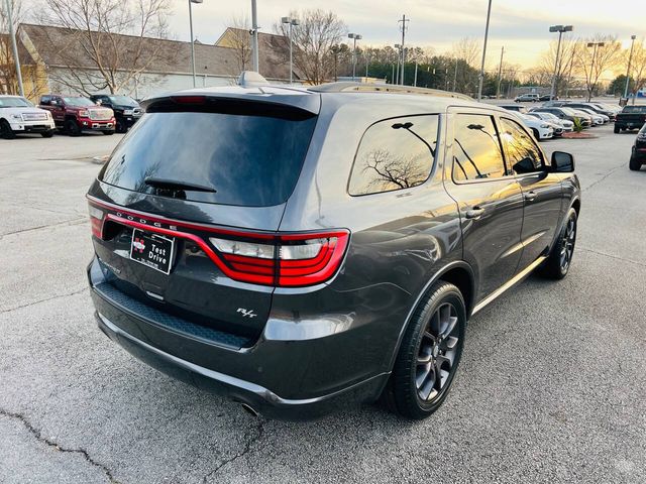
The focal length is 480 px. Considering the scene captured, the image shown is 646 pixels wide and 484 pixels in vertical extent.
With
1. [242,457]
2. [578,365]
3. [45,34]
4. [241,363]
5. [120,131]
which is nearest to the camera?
[241,363]

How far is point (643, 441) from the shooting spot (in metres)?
2.62

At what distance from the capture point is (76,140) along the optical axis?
2072 cm

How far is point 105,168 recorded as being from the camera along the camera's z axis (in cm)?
281

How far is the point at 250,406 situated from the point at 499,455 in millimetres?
1343

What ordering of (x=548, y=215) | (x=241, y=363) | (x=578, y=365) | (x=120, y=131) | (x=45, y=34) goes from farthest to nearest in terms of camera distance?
(x=45, y=34) → (x=120, y=131) → (x=548, y=215) → (x=578, y=365) → (x=241, y=363)

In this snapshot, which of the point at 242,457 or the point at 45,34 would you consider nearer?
the point at 242,457

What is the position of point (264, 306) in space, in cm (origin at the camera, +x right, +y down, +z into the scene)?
(-24, 26, 199)

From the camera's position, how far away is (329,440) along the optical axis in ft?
8.54

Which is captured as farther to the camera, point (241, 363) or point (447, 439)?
point (447, 439)

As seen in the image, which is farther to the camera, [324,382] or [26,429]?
[26,429]

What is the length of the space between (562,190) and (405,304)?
2923 mm

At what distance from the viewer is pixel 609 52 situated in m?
70.6

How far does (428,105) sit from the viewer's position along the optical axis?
111 inches

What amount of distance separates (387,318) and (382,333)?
74 millimetres

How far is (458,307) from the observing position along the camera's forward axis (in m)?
2.89

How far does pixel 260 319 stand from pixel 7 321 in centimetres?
296

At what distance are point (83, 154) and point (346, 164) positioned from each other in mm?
15774

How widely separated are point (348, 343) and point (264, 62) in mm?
60403

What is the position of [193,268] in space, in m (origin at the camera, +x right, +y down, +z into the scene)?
(-0.57, 0.12, 2.13)

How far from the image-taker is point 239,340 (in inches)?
81.9

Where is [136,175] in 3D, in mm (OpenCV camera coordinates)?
(-948, -337, 2461)

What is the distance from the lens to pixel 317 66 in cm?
4734
